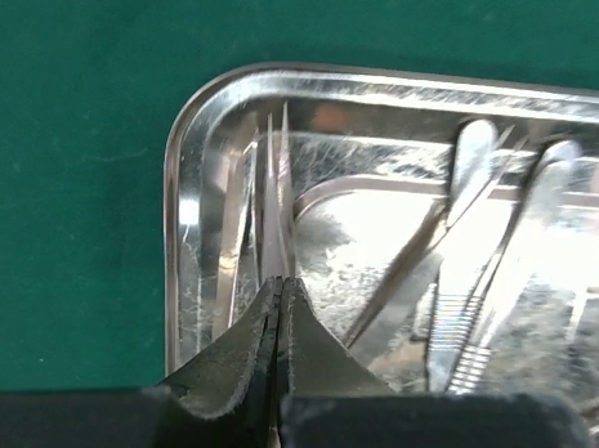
<question>the camera and point column 370, row 251 more than 10cm apart?</question>
<answer>Yes</answer>
<question>the camera and point column 309, row 192 more than 7cm apart?</question>
<answer>Yes</answer>
<question>the camera and point column 385, row 254 more than 20cm apart?</question>
<answer>No</answer>
